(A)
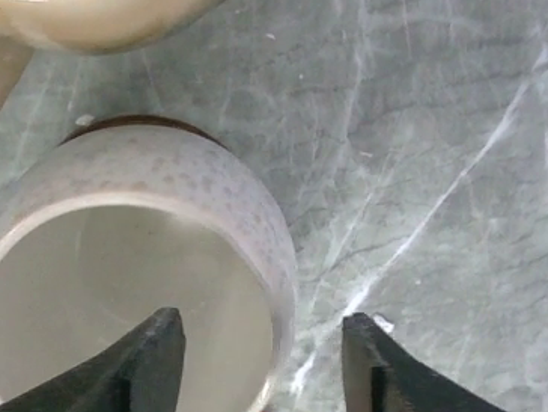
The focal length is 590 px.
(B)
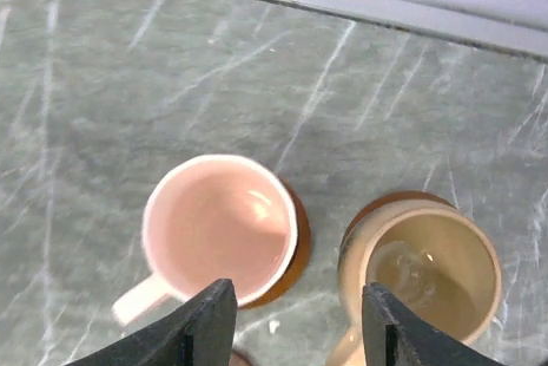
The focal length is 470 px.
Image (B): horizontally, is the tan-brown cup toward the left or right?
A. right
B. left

A

